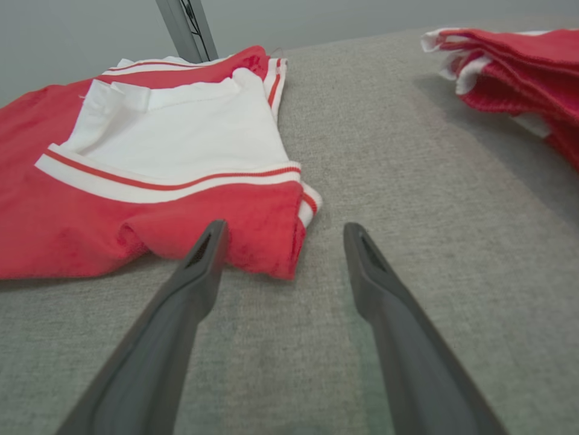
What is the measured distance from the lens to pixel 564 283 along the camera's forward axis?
0.338 feet

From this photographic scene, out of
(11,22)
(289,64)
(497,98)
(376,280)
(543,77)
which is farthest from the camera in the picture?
(11,22)

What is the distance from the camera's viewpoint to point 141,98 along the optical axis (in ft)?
0.66

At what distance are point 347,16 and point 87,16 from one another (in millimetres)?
452

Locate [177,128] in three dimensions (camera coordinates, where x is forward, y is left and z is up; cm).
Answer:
(18.5, 7.1, 5.6)

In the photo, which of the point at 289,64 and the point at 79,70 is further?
the point at 79,70

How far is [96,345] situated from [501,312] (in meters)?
0.15

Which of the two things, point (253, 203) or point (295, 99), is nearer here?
point (253, 203)

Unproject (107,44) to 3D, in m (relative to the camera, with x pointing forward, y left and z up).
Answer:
(0.522, 0.332, 0.316)

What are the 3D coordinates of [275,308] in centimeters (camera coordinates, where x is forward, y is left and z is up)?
(11.1, 0.5, -3.4)

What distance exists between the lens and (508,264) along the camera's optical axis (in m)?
0.11

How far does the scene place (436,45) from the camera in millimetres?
168

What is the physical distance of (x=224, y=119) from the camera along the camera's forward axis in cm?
18.4

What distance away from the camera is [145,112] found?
7.81 inches

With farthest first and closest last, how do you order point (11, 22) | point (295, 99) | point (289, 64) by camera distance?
point (11, 22)
point (289, 64)
point (295, 99)

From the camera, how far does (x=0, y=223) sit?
14.8 cm

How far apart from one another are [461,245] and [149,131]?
0.18 m

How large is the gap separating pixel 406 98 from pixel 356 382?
0.17 metres

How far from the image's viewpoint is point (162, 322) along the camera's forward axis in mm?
68

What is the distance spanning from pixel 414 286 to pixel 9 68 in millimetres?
787

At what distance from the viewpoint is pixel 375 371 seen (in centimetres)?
9.5

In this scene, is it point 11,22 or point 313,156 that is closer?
point 313,156

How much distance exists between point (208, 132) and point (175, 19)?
0.47 m
